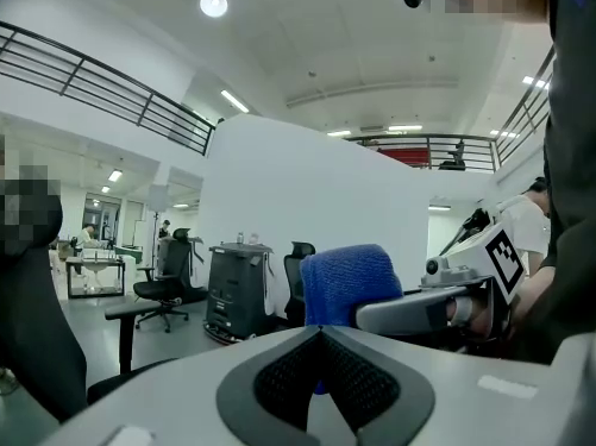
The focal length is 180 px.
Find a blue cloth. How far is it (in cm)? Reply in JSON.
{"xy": [346, 283], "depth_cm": 14.4}
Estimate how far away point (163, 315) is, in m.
1.68
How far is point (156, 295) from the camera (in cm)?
155.5
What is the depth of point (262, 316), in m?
1.95
